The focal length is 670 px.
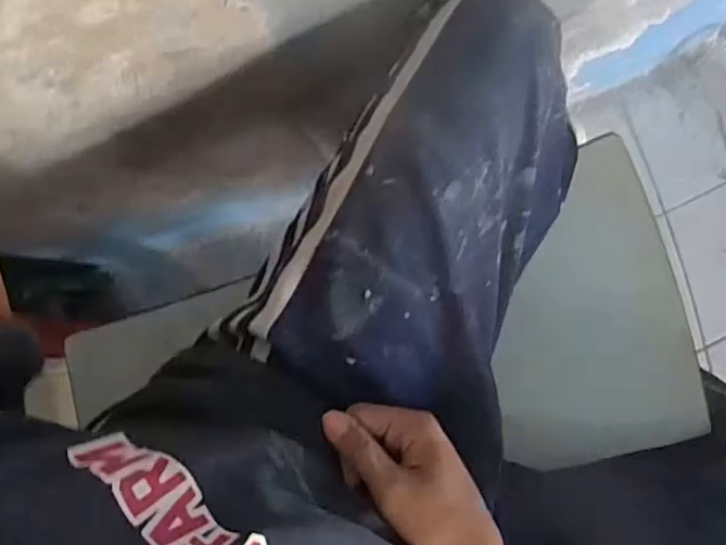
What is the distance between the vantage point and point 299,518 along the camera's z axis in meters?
0.316

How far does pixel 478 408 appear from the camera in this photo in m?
0.457

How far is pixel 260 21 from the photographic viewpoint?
0.445m

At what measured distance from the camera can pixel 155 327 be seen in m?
0.633

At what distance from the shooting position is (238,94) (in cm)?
55.9

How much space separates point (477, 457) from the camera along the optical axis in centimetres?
46.0

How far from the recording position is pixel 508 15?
1.459ft

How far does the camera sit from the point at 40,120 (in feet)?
1.503
